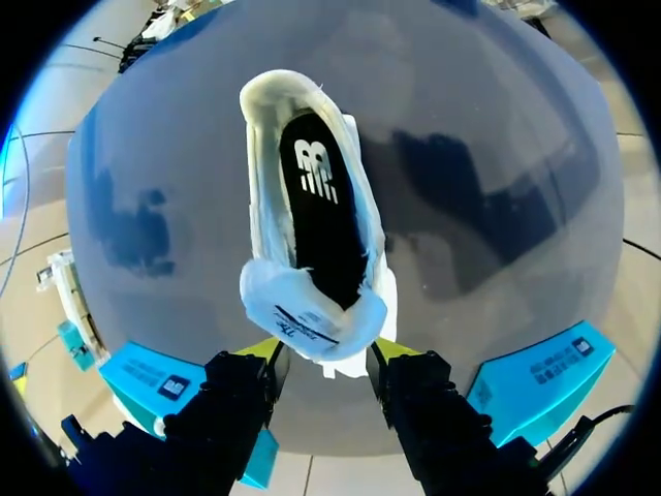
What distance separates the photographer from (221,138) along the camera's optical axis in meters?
0.211

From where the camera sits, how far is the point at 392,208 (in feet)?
0.701

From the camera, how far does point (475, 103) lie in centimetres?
16.7

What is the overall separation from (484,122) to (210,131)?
13.01 inches

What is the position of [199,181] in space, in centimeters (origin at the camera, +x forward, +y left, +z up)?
(22.7, 16.0, 8.9)

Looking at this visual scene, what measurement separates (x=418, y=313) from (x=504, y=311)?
0.468 feet

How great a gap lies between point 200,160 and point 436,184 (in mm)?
275

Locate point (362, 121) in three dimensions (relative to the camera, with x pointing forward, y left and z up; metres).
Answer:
(0.193, -0.034, 0.135)

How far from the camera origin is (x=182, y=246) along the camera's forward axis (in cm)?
25.4

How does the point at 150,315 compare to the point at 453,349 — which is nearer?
the point at 453,349

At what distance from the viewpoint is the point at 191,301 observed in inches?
10.89

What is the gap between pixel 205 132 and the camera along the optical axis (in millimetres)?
210

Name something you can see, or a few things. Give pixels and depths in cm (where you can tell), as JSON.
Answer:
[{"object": "black insole", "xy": [319, 212], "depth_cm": 18.7}, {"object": "raised white tongue", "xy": [309, 321]}]

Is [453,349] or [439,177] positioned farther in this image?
[453,349]

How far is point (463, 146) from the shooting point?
0.608 feet

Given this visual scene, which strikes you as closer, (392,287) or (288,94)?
(288,94)

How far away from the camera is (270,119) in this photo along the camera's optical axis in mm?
127

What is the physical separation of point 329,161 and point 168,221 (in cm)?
24.2
